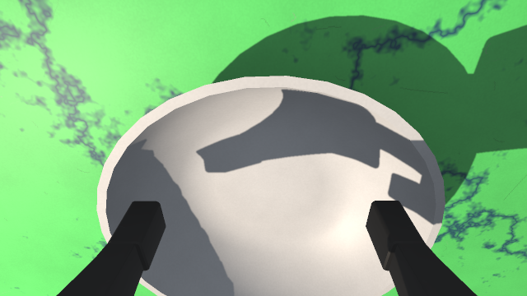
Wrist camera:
- What's the range from the camera to the bowl at (270,187)?
- It's 12.8 cm away.
- Give the depth of the spot at (114,7) relative to the camera.
- I'd say 9.3 cm.
- Work out how far the spot at (439,192) is from the camera's viewpoint.
- 9.2 cm, roughly.
